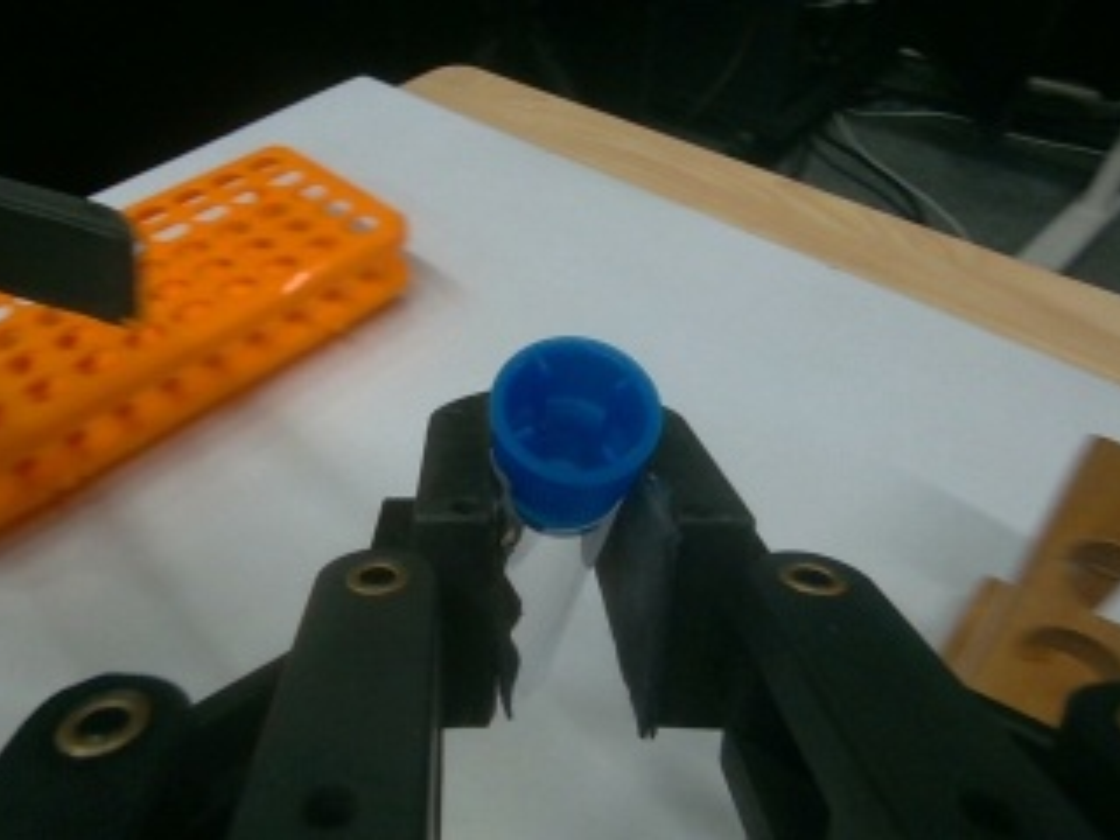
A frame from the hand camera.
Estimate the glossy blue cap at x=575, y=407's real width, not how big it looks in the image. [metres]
0.018 m
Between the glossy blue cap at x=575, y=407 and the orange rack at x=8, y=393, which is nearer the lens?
the glossy blue cap
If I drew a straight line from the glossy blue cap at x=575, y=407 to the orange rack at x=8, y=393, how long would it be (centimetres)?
28.8 cm
